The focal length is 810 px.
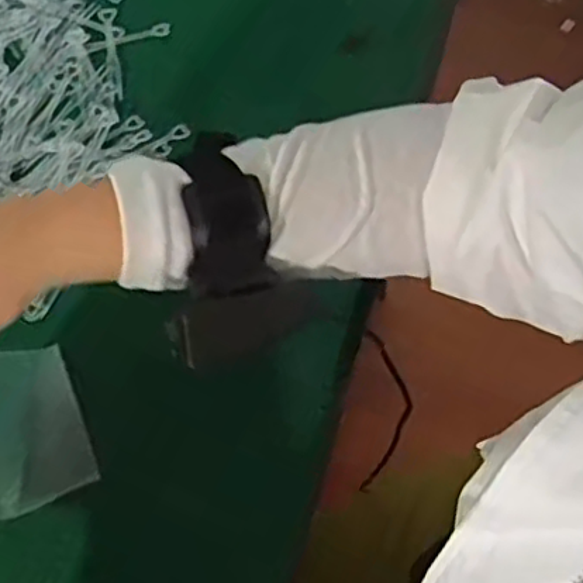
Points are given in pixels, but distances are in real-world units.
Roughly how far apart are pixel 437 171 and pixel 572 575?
0.604ft

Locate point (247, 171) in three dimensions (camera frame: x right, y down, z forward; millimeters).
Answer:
(-19, -54, 362)

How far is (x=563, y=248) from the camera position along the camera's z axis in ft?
1.080

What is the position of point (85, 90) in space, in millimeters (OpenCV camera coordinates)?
(-134, -131, 535)

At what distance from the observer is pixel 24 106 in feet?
1.738

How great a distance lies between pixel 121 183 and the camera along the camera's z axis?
344 millimetres

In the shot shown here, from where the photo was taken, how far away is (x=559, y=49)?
1492mm

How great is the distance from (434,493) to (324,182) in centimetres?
36.7

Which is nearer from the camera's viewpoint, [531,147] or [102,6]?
[531,147]

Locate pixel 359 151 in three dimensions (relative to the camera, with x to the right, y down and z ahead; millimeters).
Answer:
(32, -65, 371)

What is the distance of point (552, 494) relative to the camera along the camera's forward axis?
0.853 ft

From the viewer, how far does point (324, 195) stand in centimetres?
36.9

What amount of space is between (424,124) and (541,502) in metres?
0.193

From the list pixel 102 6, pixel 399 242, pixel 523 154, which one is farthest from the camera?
pixel 102 6

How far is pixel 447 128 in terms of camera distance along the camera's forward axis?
37.0 cm

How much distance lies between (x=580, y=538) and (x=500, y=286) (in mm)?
150

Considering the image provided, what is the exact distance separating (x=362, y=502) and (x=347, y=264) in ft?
1.045

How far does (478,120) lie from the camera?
373mm

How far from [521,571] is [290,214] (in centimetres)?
17.9

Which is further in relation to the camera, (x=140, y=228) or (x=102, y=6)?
(x=102, y=6)

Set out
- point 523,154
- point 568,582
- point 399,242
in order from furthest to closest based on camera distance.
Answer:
point 399,242 > point 523,154 > point 568,582

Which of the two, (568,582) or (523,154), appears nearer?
(568,582)

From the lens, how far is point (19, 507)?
0.413 m
